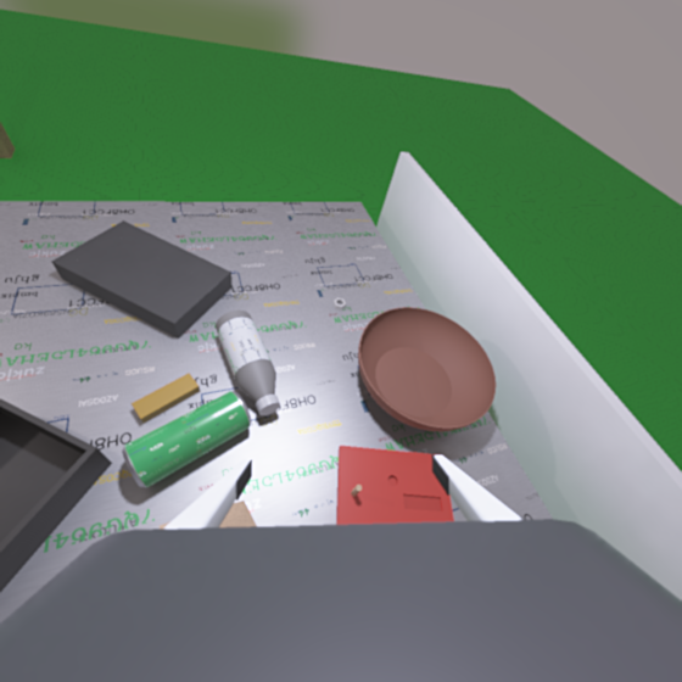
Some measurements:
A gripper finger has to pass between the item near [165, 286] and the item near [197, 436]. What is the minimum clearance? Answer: 5.3 inches
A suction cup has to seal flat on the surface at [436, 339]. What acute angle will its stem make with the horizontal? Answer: 43°
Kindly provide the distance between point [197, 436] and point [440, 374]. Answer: 14.8 inches
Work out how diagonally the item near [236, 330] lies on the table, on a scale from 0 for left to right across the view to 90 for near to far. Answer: 62°
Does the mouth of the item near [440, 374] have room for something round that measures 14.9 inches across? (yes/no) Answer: no
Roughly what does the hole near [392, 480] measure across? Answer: 0.5 inches
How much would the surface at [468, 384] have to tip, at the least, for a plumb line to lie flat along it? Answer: 46°
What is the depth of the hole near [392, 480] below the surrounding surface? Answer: 0.2 inches
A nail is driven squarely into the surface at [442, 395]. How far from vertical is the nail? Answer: 0°
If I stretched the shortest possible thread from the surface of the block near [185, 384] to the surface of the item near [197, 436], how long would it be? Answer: 1.3 inches
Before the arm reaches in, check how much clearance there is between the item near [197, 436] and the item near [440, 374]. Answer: 6.2 inches
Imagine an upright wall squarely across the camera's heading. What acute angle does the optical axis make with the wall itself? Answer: 39°
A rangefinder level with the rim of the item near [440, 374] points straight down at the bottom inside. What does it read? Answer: 2.3 inches
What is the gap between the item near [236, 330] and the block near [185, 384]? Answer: 1.8 inches
